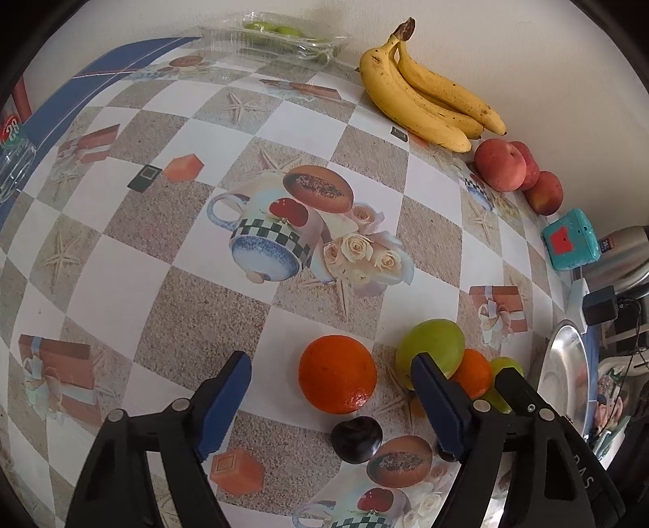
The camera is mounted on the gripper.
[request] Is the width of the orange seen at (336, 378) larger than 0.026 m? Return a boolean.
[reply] True
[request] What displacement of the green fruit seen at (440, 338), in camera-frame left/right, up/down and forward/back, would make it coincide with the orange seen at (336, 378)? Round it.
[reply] Left: 0.06 m, down: 0.01 m, back: 0.02 m.
